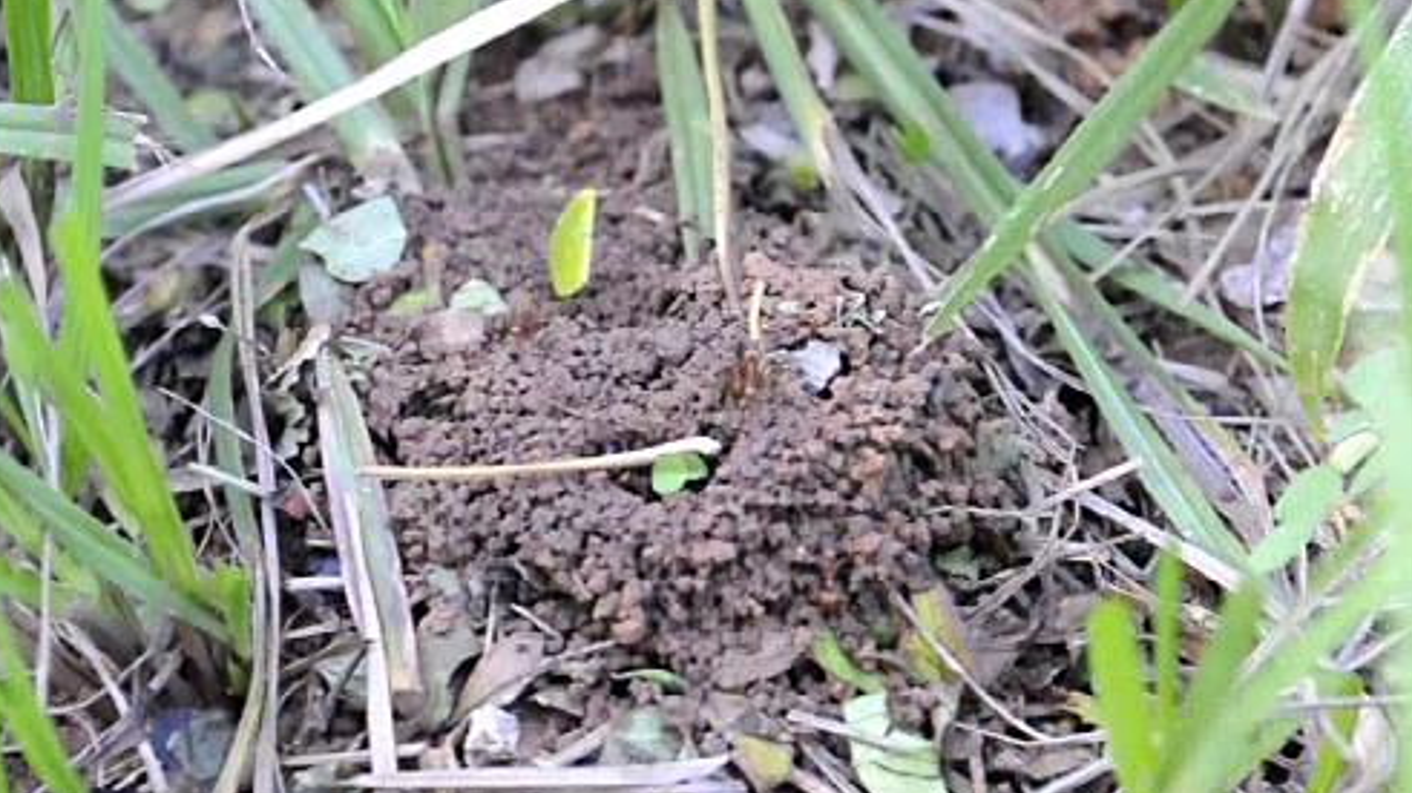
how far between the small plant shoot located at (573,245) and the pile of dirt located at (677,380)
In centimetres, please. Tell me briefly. ~3.6cm
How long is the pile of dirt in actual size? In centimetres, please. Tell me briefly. I make the pile of dirt about 10.1cm.
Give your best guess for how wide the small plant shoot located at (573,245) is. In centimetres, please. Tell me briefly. Just about 0.6cm.
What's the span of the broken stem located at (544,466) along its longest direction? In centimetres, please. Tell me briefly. About 4.9cm.
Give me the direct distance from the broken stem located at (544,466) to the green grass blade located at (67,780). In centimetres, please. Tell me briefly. Roughly 8.5cm in a straight line.
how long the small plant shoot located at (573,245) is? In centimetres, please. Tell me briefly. Approximately 1.7cm.
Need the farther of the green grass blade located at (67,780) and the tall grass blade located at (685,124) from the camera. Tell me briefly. The tall grass blade is further.
